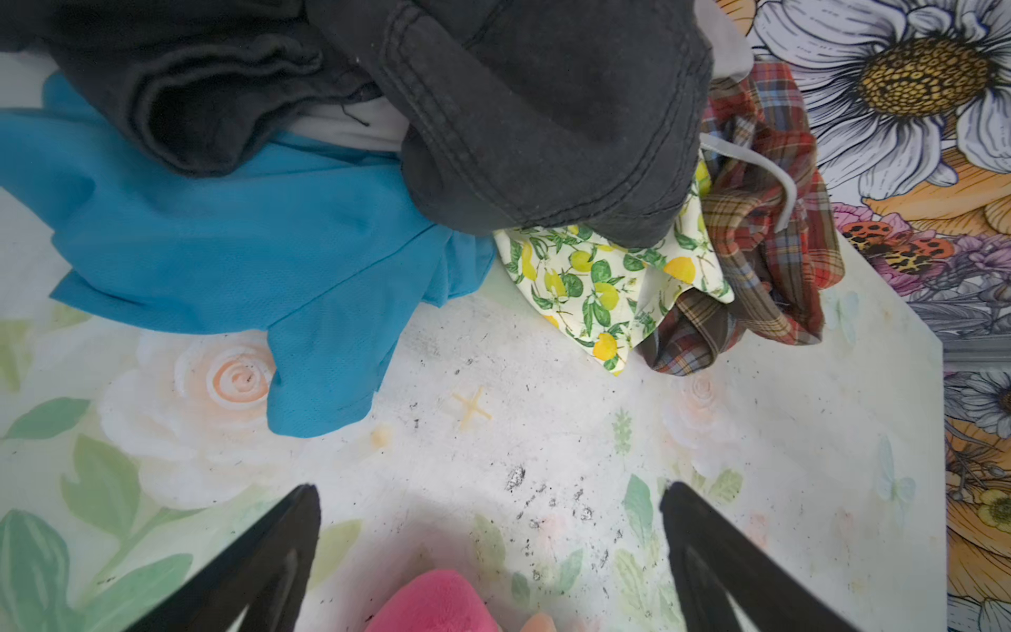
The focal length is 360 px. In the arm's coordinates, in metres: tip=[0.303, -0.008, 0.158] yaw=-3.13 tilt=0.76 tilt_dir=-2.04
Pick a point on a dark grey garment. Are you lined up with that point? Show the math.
Dark grey garment: at (535, 109)
Going straight down, the gripper lands at: (395, 433)
Offset right in the picture ≈ 0.027 m
Offset up in the picture ≈ 0.131 m
Picture right, in the arm's axes = (cos(yaw), sin(yaw)) = (cos(-3.13), sin(-3.13)) = (-1.000, -0.012)
Picture up, in the arm's axes = (-sin(yaw), cos(yaw)) = (0.012, -1.000)
Move = offset right × picture right + offset up × picture up = 0.027 × (-1.000, -0.012) + 0.131 × (0.012, -1.000) = (-0.025, -0.131) m
New position = tip + move = (0.303, -0.008) + (-0.025, -0.131) = (0.278, -0.139) m
Length of the move = √((-0.025)² + (-0.131)²) = 0.133 m
Lined up (within 0.02 m)? 0.133 ≥ 0.02, so no
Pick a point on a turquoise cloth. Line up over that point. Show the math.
Turquoise cloth: at (218, 246)
Going straight down, the gripper lands at: (395, 433)
Offset right in the picture ≈ -0.089 m
Offset up in the picture ≈ 0.086 m
Picture right, in the arm's axes = (cos(yaw), sin(yaw)) = (cos(-3.13), sin(-3.13)) = (-1.000, -0.012)
Picture up, in the arm's axes = (-sin(yaw), cos(yaw)) = (0.012, -1.000)
Move = offset right × picture right + offset up × picture up = -0.089 × (-1.000, -0.012) + 0.086 × (0.012, -1.000) = (0.090, -0.085) m
New position = tip + move = (0.303, -0.008) + (0.090, -0.085) = (0.393, -0.093) m
Length of the move = √(0.090² + (-0.085)²) = 0.124 m
Lined up before the move (within 0.02 m)? 0.124 ≥ 0.02, so no
